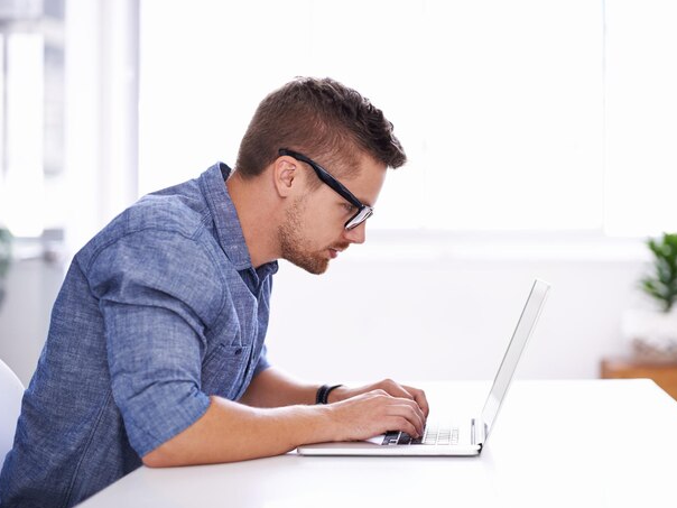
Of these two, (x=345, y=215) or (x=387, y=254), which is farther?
(x=387, y=254)

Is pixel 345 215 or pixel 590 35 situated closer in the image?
pixel 345 215

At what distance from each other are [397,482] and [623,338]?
3.05m

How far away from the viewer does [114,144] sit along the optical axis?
13.8 ft

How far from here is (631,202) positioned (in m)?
4.18

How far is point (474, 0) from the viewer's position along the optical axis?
4.16 meters

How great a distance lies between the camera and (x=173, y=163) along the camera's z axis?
4.34 meters

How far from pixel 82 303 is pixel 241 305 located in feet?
0.81

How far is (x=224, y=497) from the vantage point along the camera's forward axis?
3.76ft

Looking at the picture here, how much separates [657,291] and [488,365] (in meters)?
0.77

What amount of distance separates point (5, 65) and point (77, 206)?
0.74 m

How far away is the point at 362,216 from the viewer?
63.7 inches

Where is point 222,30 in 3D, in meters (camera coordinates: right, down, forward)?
(-0.52, -1.00, 4.25)

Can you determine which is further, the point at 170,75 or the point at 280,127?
the point at 170,75

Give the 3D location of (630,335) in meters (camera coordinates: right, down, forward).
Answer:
(1.18, 0.33, 3.81)

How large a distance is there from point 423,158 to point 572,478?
10.1 ft

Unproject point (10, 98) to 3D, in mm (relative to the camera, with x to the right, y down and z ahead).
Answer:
(-1189, -565, 3443)

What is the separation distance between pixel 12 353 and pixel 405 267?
166cm

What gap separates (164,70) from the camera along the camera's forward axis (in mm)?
4306

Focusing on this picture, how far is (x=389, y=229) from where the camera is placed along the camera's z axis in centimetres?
428

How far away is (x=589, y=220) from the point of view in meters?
4.22
